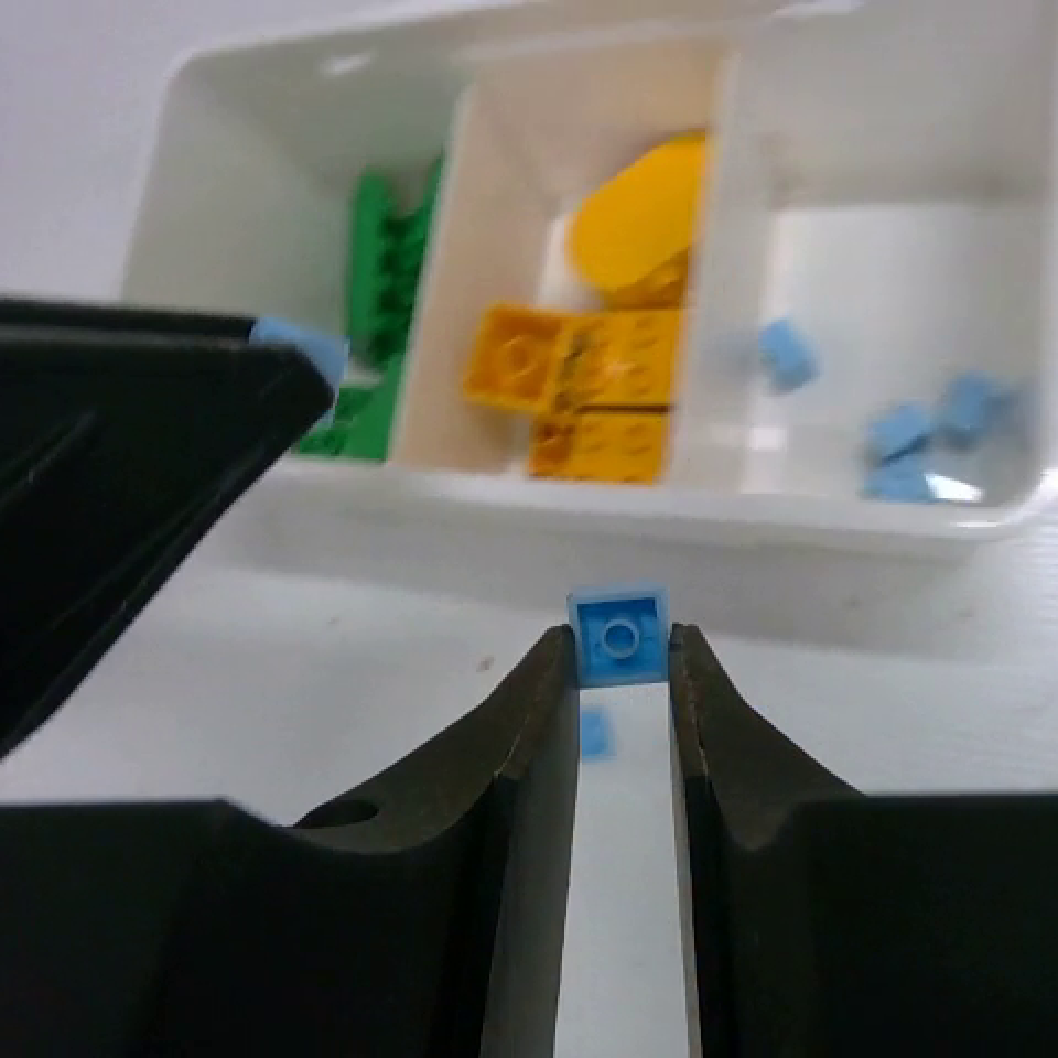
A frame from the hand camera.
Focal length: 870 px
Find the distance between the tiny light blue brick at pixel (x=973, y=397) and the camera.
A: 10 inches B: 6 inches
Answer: A
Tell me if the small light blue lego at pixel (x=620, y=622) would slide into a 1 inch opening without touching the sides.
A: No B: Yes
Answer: B
